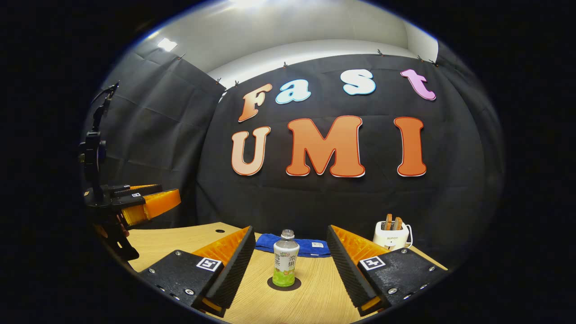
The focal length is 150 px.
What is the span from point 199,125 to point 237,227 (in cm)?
91.3

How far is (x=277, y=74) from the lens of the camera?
0.83m

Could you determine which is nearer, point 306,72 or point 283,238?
point 283,238

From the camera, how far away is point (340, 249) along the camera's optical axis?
3.57 inches

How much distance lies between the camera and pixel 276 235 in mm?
609

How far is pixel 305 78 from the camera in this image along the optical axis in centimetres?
71.2

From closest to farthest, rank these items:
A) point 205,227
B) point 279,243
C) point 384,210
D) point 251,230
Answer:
point 251,230 → point 279,243 → point 384,210 → point 205,227

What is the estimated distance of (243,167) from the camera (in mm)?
766

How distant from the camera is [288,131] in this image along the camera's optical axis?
0.68 m

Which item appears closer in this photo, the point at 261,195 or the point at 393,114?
the point at 393,114

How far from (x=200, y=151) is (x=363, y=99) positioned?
3.786 ft

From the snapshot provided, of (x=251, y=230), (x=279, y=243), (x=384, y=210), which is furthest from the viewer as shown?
(x=384, y=210)

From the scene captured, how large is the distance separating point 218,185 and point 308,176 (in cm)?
59.5

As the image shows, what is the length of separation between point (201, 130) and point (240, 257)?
1197mm

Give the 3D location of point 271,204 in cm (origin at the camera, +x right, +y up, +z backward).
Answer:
(-8.1, -20.1, -64.2)

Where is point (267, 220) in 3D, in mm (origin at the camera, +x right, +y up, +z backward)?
(-100, -293, -636)

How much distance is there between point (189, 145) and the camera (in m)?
0.89

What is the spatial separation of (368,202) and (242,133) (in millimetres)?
780

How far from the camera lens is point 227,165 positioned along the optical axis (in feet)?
2.71

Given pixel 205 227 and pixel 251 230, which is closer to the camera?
pixel 251 230

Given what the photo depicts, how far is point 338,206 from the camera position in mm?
519

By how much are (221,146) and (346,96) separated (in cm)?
83.1

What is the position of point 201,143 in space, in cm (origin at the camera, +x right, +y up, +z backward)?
(-69.8, 20.2, -98.6)
